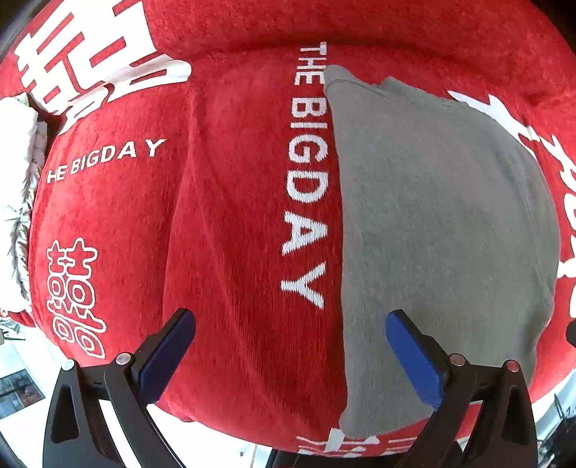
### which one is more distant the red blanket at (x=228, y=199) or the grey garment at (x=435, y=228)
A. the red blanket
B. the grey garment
A

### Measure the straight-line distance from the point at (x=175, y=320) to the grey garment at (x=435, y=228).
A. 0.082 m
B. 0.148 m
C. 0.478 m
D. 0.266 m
B

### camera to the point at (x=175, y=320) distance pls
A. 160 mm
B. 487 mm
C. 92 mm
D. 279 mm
C

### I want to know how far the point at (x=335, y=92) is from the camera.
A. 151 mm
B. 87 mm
A

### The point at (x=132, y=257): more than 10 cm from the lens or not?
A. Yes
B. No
A

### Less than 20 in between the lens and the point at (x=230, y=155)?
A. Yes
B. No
A

